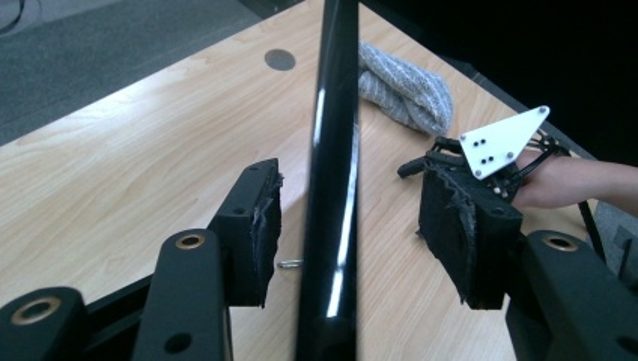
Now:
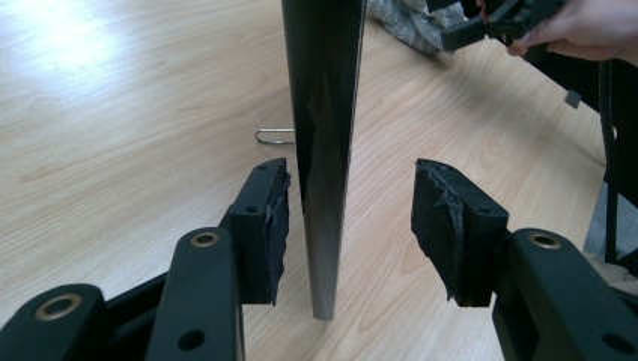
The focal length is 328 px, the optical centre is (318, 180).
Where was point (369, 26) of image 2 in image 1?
[366, 110]
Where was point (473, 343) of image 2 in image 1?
out of view
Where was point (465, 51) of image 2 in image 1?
[457, 120]
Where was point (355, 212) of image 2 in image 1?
[361, 321]
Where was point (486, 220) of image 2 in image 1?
on the gripper
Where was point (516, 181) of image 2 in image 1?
hidden
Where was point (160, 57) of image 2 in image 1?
[192, 195]
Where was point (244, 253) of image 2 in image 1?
on the gripper
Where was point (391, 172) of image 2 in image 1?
[390, 274]
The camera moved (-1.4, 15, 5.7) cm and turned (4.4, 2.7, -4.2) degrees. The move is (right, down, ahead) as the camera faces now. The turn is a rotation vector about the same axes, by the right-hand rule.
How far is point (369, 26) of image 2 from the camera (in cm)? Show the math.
Match in image 1: (366, 110)
Lens distortion: small
Corrected for the turn = (366, 110) rotated by (-4.4, -2.7, 4.2) degrees = (354, 139)
Parallax in y = 139 - 26 = 113 px
Pixels from centre = 139 - 180 = -41 px
Depth = (focal length * move down - pixels from centre * move ahead) / parallax = (328 * 15 - (-41) * 5.7) / 113 = (4920 - (-233.7)) / 113 = 5153.7 / 113 = 45.6 cm
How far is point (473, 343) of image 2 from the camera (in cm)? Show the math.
Match in image 1: out of view, so can't triangulate
Depth: about 24.2 cm
